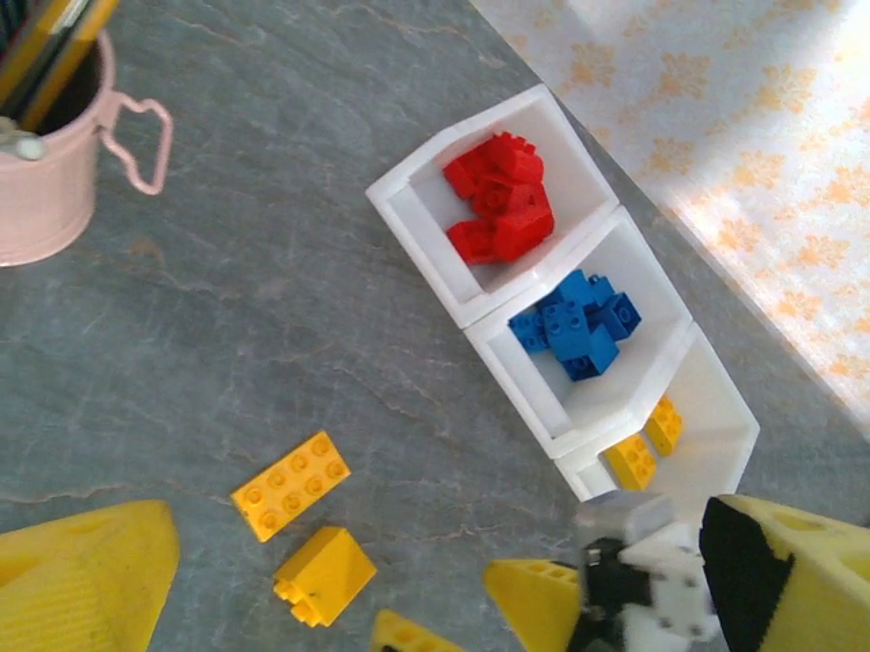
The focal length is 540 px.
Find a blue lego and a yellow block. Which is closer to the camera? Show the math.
Blue lego: pixel (617, 315), depth ≈ 47.0 cm
Yellow block: pixel (331, 569), depth ≈ 28.5 cm
Compare the depths: 28.5 < 47.0
Closer: yellow block
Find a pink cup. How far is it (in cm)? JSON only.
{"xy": [46, 193], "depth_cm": 22.5}
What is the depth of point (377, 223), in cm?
40.4
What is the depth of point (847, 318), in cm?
69.3
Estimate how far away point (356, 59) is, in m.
0.439
